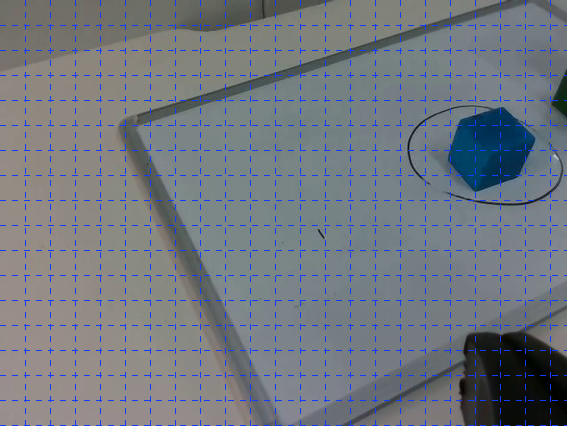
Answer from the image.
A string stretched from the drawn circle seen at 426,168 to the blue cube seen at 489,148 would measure 0.07 metres.
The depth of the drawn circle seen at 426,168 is 0.54 metres.
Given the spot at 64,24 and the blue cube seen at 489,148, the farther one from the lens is the spot at 64,24.
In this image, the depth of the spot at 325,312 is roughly 0.43 metres.
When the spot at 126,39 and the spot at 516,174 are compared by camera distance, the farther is the spot at 126,39.
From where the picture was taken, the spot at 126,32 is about 0.71 metres away.
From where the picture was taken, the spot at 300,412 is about 0.38 metres away.
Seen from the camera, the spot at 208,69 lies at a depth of 0.66 metres.
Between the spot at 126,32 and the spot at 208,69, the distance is 0.14 metres.
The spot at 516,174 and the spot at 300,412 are 0.30 metres apart.
